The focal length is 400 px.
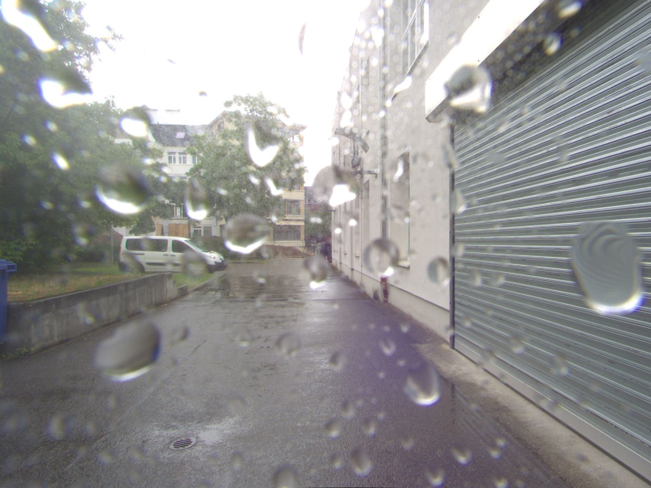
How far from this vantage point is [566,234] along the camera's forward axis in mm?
3244

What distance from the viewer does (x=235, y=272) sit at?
2126 cm

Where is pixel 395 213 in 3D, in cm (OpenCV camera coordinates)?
(171, -72, 968)

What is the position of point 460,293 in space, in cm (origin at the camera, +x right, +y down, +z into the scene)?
(189, 67, 546)

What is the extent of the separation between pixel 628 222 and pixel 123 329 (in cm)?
753

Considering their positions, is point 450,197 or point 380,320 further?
point 380,320

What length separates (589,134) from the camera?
2.92m

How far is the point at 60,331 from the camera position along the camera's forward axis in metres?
6.26

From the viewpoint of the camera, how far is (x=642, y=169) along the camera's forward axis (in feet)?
8.20

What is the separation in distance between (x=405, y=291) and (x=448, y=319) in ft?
7.87

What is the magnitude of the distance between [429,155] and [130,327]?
624cm

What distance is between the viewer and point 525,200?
3843 millimetres

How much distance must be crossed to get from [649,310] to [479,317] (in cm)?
244

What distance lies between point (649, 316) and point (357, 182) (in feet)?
40.3

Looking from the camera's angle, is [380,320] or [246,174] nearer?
[380,320]

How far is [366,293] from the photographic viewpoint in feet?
40.7

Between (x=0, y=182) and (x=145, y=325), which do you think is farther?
(x=0, y=182)

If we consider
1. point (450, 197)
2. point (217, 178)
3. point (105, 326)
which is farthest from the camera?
point (217, 178)

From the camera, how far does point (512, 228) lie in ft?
13.3

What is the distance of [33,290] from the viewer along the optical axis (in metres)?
6.85

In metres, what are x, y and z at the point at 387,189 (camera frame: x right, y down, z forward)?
(1.59, -1.32, 10.00)

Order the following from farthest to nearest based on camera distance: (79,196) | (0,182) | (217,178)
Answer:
(217,178), (79,196), (0,182)

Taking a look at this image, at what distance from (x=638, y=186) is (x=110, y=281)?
29.3ft
